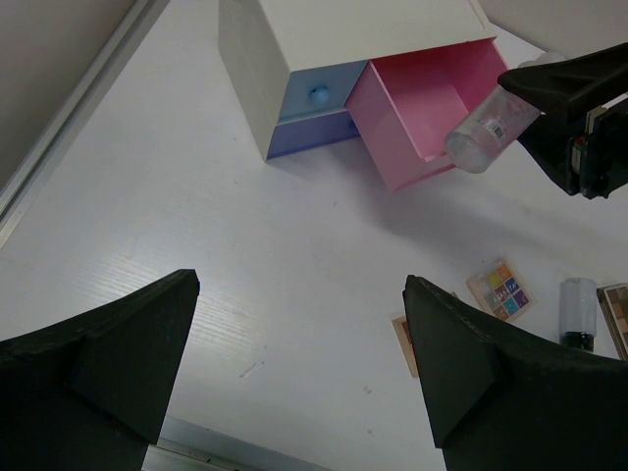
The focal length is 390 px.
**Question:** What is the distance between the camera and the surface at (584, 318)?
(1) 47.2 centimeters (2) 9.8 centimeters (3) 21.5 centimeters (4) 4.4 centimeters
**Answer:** 1

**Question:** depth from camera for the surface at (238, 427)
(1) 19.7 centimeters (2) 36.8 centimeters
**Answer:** 2

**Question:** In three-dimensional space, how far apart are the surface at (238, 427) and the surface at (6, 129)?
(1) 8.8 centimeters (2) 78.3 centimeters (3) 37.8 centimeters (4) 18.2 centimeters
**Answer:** 3

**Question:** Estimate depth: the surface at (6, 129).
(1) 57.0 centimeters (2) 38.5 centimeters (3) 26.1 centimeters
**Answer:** 2

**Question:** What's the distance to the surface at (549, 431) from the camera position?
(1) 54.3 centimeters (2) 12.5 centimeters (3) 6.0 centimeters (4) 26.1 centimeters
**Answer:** 3

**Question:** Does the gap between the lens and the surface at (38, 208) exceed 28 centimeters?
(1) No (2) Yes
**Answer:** 2

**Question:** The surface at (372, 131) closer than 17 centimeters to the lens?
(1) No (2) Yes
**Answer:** 1

